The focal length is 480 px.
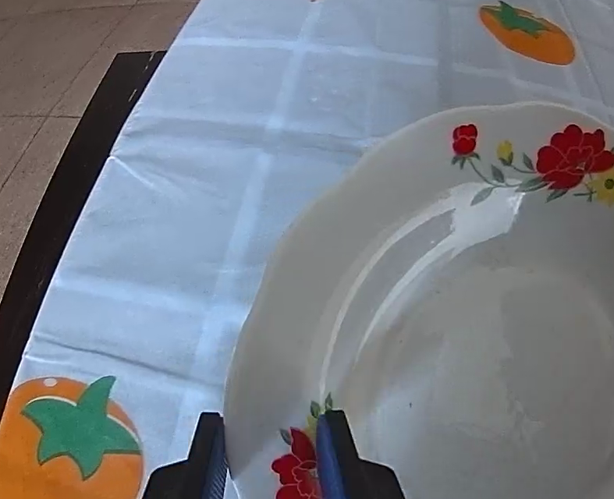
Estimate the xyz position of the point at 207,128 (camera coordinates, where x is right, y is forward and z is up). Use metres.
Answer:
(-0.061, 0.290, 0.077)

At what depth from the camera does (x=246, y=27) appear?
0.351 m

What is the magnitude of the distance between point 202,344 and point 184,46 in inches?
9.56

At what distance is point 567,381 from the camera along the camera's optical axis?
0.461 feet

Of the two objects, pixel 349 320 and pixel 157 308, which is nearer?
pixel 349 320

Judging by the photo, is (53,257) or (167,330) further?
(53,257)

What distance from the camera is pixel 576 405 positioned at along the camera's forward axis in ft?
0.454

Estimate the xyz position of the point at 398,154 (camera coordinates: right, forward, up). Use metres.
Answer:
(0.025, 0.129, 0.026)

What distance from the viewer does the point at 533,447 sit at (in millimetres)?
135

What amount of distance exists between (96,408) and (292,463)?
12.7 centimetres

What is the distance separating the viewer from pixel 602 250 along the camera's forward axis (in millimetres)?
142

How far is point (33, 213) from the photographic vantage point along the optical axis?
132.0 centimetres

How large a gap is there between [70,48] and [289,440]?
2.174 meters

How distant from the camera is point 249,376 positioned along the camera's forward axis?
0.382ft

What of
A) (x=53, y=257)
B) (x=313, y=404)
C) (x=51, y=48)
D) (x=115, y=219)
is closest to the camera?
(x=313, y=404)

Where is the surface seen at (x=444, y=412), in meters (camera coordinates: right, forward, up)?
(0.044, 0.139, -0.050)

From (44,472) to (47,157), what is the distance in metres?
1.528

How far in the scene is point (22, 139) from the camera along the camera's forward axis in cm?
150.1

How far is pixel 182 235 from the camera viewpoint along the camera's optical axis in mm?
249

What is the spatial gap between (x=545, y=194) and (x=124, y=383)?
0.633 feet

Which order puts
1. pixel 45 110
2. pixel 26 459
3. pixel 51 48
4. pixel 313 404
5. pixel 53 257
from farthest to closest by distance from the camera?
pixel 51 48, pixel 45 110, pixel 53 257, pixel 26 459, pixel 313 404

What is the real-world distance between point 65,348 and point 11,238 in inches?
51.79

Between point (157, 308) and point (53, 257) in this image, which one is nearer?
point (157, 308)
